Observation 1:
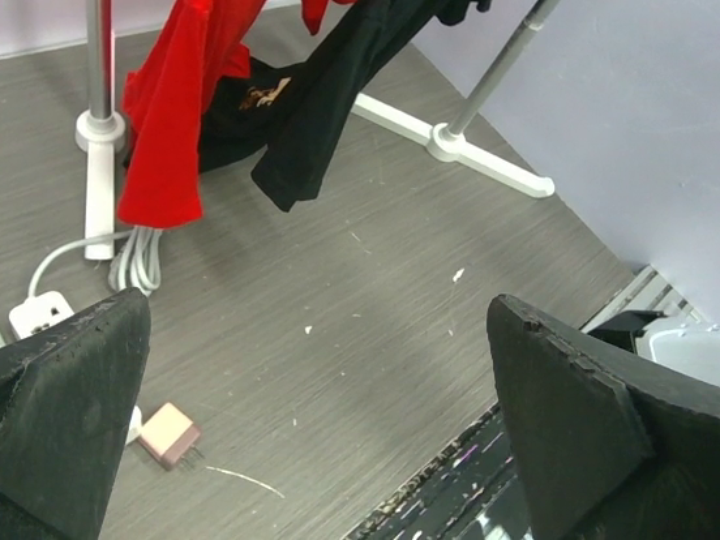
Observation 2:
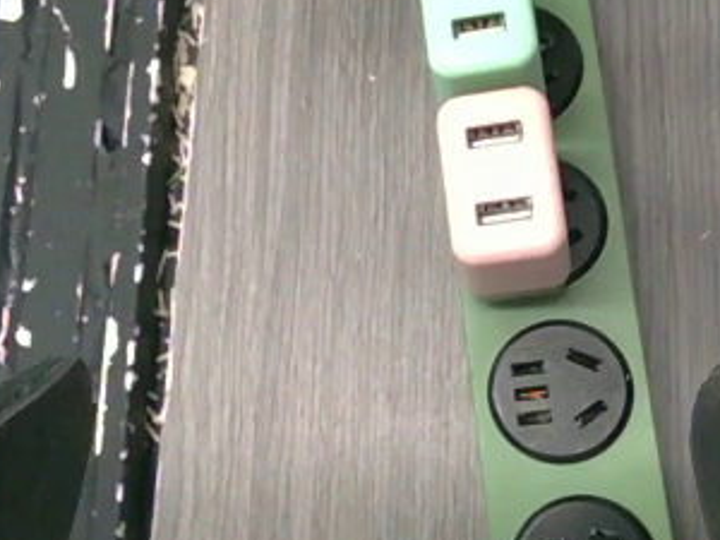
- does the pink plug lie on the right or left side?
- Right
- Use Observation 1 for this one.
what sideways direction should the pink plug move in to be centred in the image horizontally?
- Right
